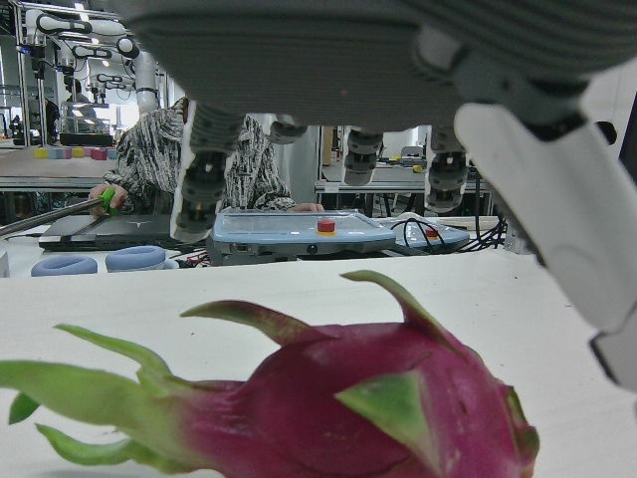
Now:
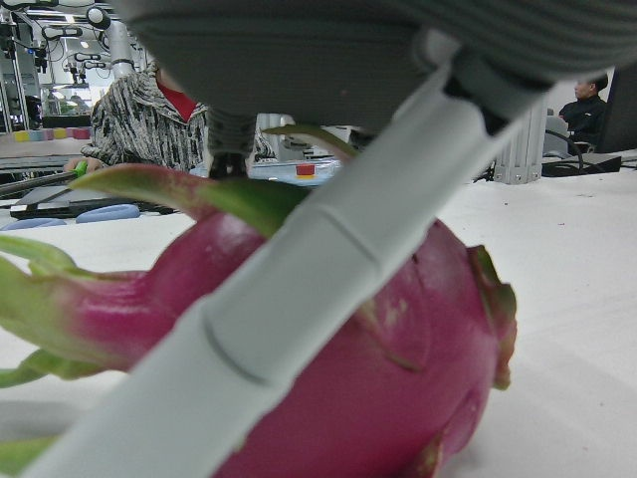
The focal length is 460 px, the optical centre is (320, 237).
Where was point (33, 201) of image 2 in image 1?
[61, 232]
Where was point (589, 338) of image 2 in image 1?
[592, 438]
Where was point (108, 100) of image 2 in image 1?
[136, 132]
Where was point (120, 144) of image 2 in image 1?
[143, 175]
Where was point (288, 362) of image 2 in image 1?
out of view
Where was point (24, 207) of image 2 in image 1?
[53, 238]
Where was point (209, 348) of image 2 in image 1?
out of view
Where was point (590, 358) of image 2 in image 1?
[592, 460]
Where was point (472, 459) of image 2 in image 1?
out of view
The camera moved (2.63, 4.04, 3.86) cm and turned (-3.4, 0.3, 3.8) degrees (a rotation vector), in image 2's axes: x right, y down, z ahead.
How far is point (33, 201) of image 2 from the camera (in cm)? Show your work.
Match in image 1: (61, 232)
Lens distortion: small
Corrected for the turn = (61, 232) rotated by (3.4, -0.3, -3.8) degrees = (57, 222)
Disparity in x = 57 - 33 = 24 px
Pixels from centre = 57 - 320 = -263 px
Depth = (focal length * move right - pixels from centre * move ahead) / disparity = (460 * 2.63 - (-263) * 3.86) / 24 = (1209.8 - (-1015.18)) / 24 = 2224.98 / 24 = 92.7 cm
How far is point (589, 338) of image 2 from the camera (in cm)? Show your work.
Match in image 1: (592, 438)
Lens distortion: small
Corrected for the turn = (592, 438) rotated by (3.4, -0.3, -3.8) degrees = (594, 388)
Disparity in y = 388 - 338 = 50 px
Pixels from centre = 388 - 237 = 151 px
Depth = (focal length * move down - pixels from centre * move ahead) / disparity = (460 * 4.04 - 151 * 3.86) / 50 = (1858.4 - 582.86) / 50 = 1275.54 / 50 = 25.5 cm
